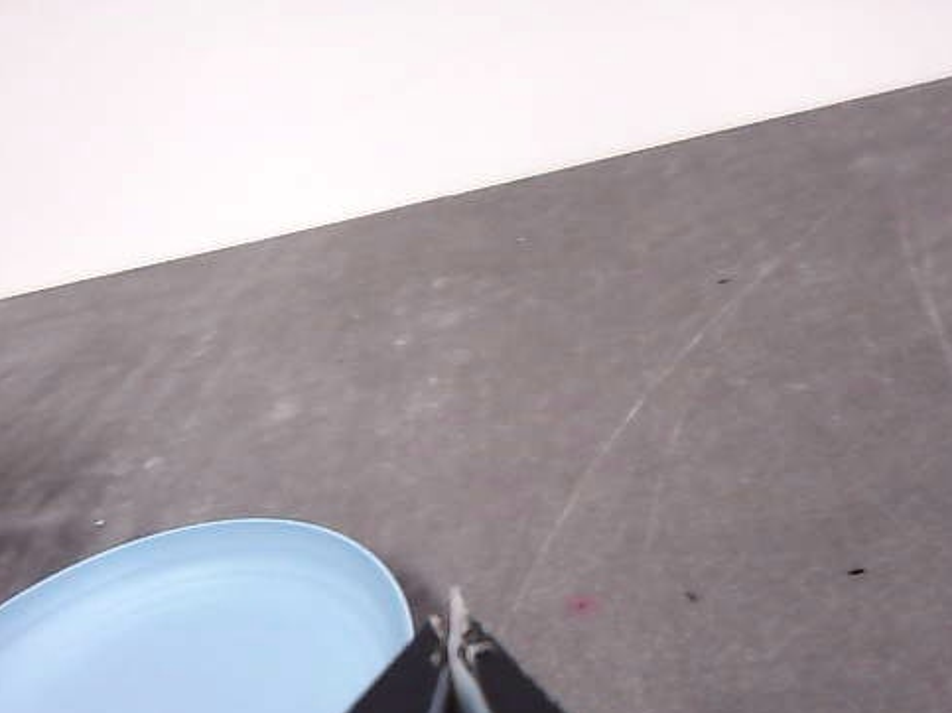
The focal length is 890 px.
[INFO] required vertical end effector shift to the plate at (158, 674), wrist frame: Down by 114 mm.
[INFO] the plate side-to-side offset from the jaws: Left by 106 mm.
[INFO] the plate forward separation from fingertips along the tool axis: 159 mm.
